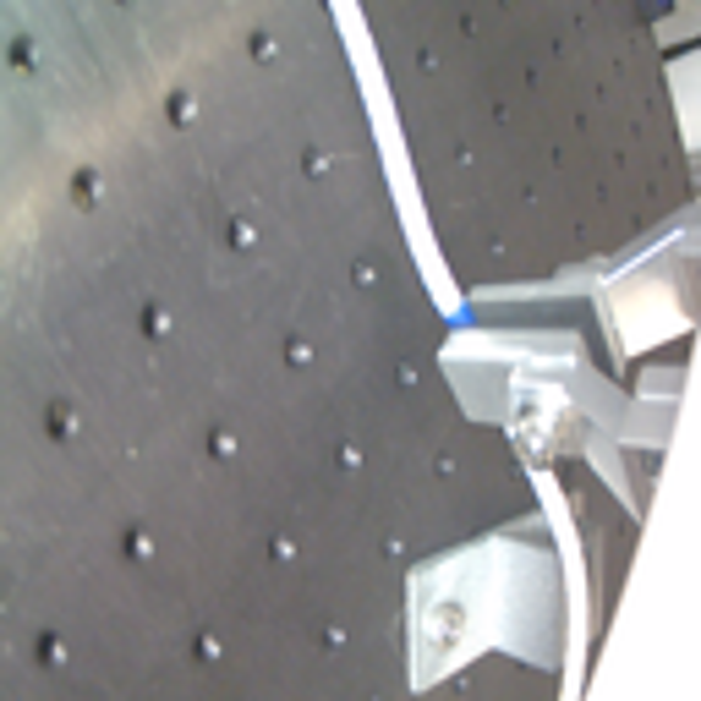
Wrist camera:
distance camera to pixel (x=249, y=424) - 129 millimetres
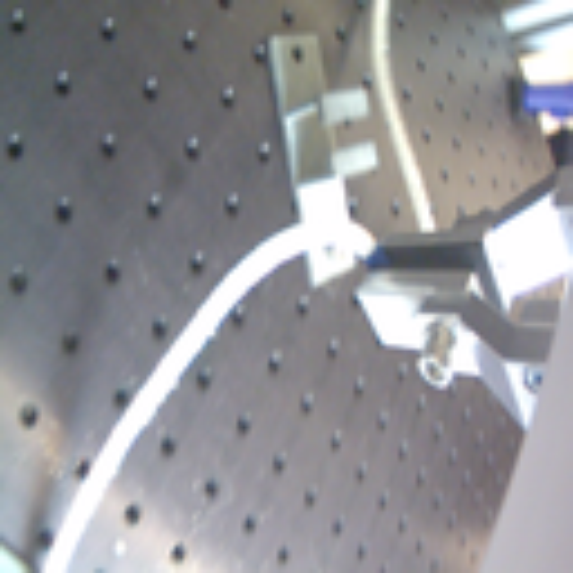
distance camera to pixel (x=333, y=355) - 231 millimetres
